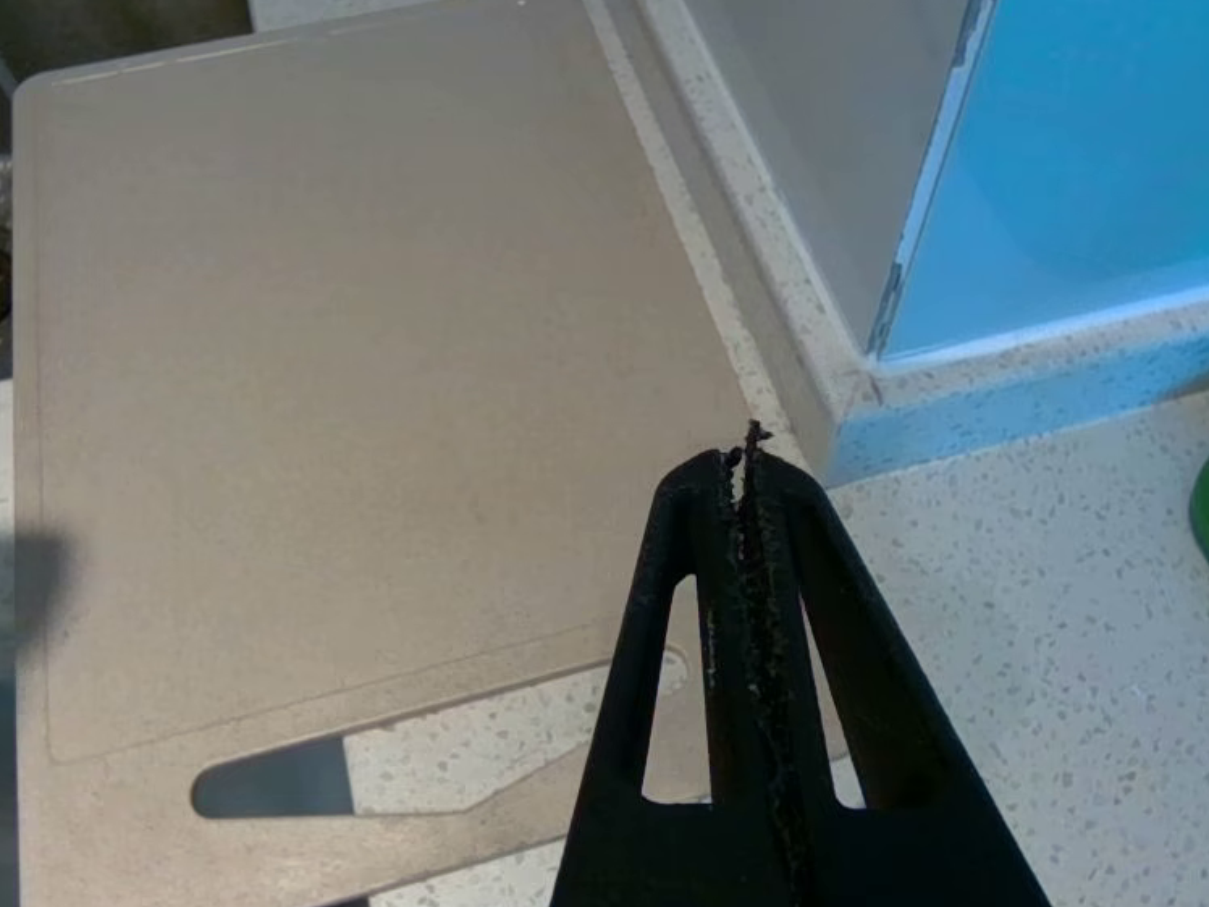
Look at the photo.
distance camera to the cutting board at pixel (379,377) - 37.1cm
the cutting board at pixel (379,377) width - 24.6cm
